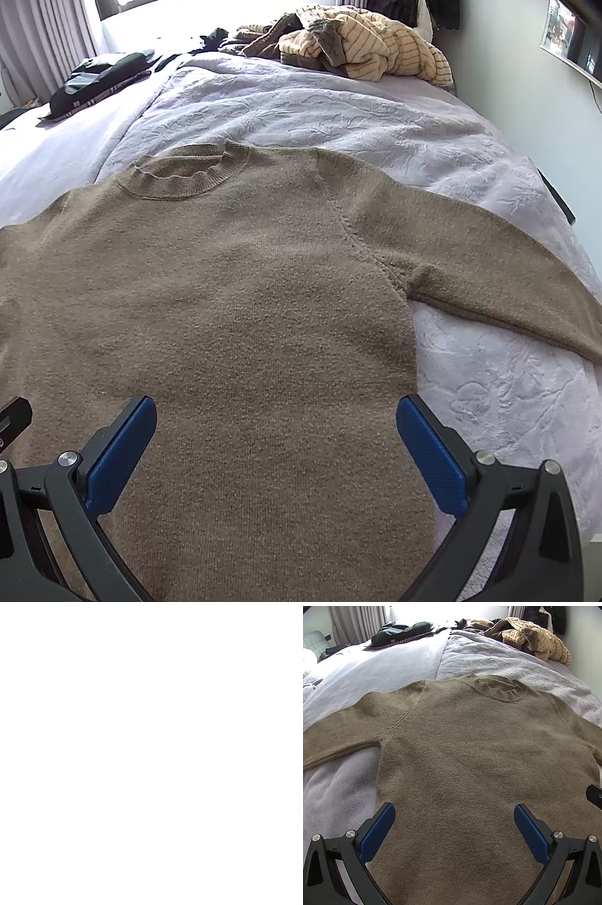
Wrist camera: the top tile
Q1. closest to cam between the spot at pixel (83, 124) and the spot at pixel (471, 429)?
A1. The spot at pixel (471, 429) is nearer.

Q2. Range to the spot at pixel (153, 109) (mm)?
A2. I'd estimate 413 mm.

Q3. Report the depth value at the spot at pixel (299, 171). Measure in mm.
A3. About 284 mm from the camera.

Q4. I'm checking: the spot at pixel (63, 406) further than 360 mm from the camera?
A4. no

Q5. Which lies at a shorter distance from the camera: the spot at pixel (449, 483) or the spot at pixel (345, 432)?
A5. That would be the spot at pixel (449, 483).

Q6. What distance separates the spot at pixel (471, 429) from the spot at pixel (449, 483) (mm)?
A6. I get 126 mm.

